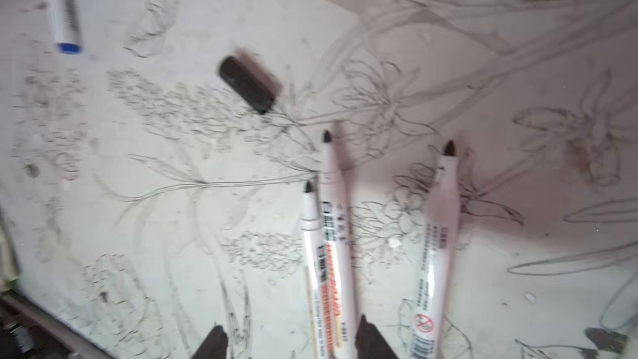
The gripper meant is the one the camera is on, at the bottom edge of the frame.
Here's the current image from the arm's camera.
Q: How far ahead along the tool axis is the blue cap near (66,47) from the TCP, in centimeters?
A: In the gripper's forward direction, the gap from the tips to the blue cap near (66,47) measures 17.7 centimeters.
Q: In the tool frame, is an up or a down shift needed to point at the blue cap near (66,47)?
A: In gripper coordinates, pointing straight at the blue cap near (66,47) requires the gripper to move up.
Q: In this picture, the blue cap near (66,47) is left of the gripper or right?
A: To bring the tool in line with the blue cap near (66,47), nudge it left.
